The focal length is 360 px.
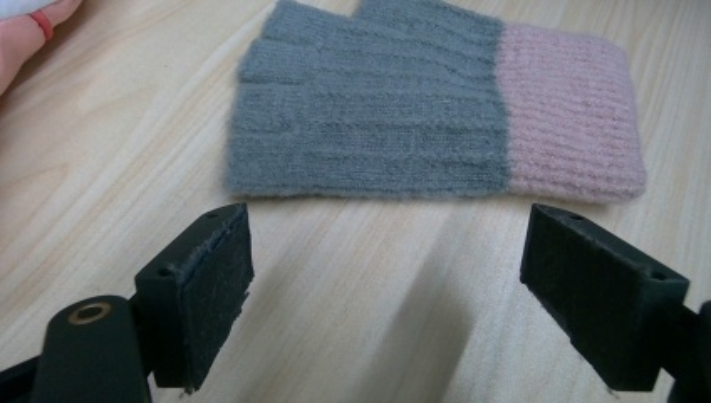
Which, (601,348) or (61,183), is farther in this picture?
(61,183)

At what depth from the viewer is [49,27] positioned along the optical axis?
0.430ft

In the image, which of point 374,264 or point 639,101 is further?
point 639,101

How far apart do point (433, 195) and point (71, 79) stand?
144 millimetres

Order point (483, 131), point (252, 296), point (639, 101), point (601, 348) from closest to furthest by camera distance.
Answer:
point (601, 348), point (252, 296), point (483, 131), point (639, 101)

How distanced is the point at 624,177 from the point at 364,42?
11.3 cm

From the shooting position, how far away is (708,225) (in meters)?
0.14

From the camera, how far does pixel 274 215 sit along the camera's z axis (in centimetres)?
12.3

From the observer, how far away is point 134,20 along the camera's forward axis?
0.15m

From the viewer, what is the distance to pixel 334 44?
0.15 m

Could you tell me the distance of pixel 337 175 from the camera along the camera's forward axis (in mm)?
127

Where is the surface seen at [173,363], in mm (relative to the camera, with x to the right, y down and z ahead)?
(-31, 28, 62)

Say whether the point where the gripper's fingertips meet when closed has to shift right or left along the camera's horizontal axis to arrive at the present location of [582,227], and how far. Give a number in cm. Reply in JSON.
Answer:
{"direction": "right", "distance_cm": 3.8}

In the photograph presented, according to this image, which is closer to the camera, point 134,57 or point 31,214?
point 31,214

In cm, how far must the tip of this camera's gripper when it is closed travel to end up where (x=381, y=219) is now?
1.5

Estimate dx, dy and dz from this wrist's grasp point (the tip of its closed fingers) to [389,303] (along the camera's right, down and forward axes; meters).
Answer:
(0.001, 0.026, 0.003)

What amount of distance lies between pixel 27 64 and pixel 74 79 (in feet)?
0.06

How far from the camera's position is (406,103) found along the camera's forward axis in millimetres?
136

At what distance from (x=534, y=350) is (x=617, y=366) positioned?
0.05 m

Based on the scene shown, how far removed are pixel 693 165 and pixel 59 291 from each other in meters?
0.24

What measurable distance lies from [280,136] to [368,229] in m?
0.04

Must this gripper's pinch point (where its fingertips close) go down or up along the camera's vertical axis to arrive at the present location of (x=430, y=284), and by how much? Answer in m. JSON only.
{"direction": "down", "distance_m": 0.021}

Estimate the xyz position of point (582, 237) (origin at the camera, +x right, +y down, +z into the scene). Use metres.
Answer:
(0.047, 0.008, 0.074)

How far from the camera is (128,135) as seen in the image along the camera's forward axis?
0.13m

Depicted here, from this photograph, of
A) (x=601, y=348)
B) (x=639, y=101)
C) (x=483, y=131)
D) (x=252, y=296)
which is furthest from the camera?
(x=639, y=101)

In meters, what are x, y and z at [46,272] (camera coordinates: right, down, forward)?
(-0.092, 0.022, 0.108)

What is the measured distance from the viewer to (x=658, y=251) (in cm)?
13.3
